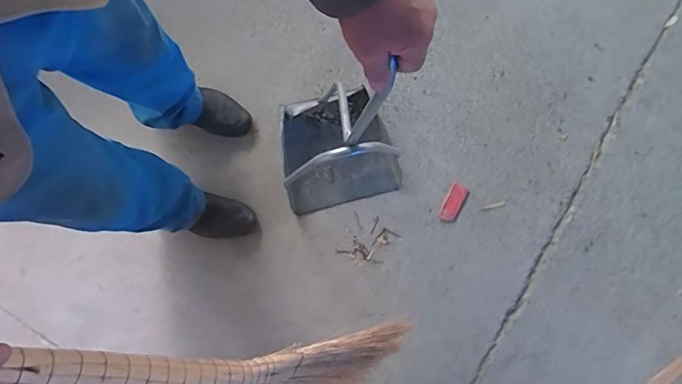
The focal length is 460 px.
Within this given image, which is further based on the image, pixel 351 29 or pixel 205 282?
pixel 205 282

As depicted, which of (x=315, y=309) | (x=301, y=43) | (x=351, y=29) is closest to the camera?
(x=351, y=29)

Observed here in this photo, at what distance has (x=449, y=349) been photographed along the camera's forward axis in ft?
3.569

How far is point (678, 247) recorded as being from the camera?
1.183 meters

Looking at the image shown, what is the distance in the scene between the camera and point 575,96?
1.245 meters

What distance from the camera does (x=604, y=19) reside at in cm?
130.2

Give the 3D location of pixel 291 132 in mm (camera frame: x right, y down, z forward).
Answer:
(-121, -145, 1116)

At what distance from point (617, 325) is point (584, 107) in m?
0.569

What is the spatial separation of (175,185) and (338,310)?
466 mm

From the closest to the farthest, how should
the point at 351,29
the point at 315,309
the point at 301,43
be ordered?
the point at 351,29
the point at 315,309
the point at 301,43

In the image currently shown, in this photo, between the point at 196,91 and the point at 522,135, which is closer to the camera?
the point at 196,91

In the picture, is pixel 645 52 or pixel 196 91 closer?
pixel 196 91

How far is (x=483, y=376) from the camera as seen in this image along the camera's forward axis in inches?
43.28

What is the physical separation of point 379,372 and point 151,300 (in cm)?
58.2

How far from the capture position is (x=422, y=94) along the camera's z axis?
1.212 m

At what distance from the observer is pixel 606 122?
124.0cm

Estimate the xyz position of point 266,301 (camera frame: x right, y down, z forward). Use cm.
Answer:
(-18.1, 26.5, 111.4)

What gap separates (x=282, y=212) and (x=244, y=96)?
31.3cm

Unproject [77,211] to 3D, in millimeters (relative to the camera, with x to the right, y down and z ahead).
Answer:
(-405, 31, 704)

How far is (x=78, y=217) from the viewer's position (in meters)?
0.710

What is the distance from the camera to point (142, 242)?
1.133 metres

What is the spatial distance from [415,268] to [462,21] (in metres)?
0.675

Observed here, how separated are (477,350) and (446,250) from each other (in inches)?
9.75
